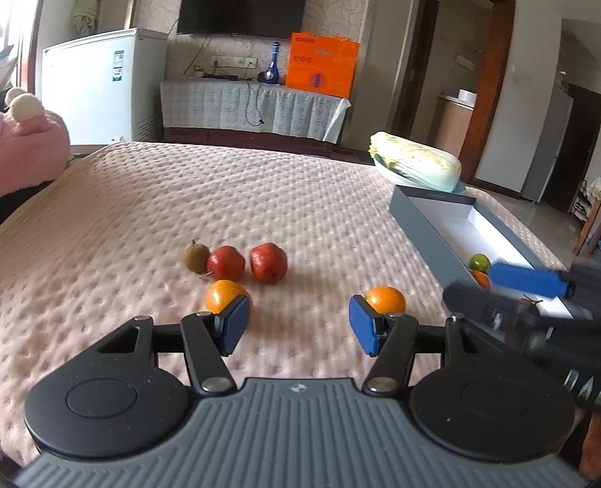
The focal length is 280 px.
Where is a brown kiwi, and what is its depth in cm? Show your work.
Location: (195, 257)
Opposite edges: (191, 271), (204, 245)
Size in pixels = √((204 - 191)² + (271 - 245)²) = 29 px
Physical size ≈ 2.5 cm
Depth = focal length × physical size / size in pixels = 280 × 2.5 / 29 = 24.1 cm
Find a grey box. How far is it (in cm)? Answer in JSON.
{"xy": [421, 231], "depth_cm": 32.0}
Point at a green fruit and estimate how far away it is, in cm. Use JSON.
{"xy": [480, 261], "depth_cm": 28.4}
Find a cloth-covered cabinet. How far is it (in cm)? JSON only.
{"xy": [252, 109], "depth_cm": 162.4}
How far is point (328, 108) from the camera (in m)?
1.634
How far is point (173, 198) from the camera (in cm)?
34.1
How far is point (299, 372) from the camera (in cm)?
17.5
